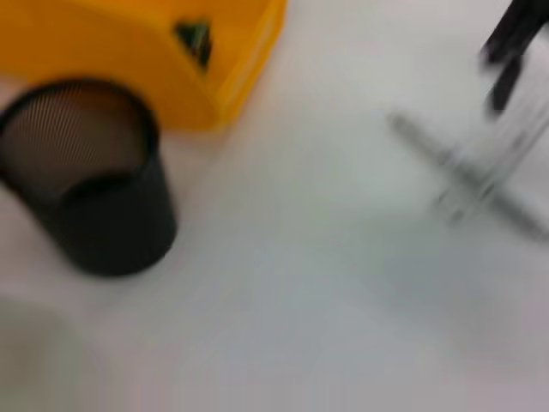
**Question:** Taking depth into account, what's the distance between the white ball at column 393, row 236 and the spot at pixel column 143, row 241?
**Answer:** Not in view.

**Question:** what depth is the bin at column 129, row 51 at
**Answer:** About 32.0 centimetres.

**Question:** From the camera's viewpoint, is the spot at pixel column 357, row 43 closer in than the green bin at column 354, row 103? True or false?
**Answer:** Can't see any green bin.

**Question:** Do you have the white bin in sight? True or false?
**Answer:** False.

